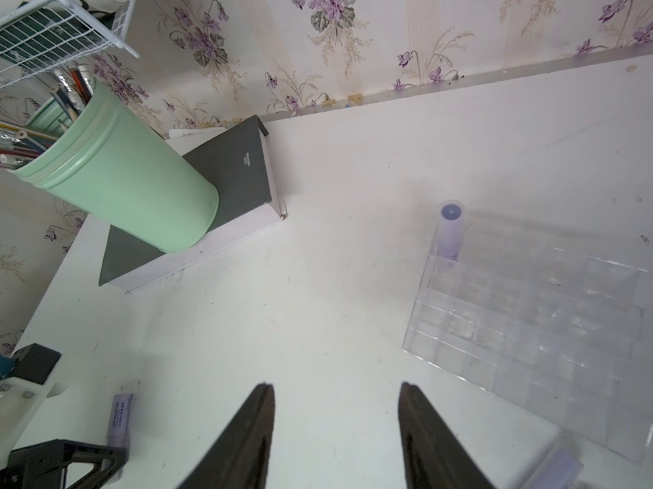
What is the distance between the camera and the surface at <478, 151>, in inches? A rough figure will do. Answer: About 13in from the camera.
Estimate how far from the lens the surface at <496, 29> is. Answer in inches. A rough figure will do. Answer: 14in.
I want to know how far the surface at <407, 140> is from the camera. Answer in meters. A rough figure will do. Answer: Around 0.36m.
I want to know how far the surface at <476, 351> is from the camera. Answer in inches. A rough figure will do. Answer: Depth: 9in.
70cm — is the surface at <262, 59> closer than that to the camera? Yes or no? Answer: yes
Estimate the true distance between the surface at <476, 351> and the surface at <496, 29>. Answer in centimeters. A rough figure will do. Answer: roughly 37cm
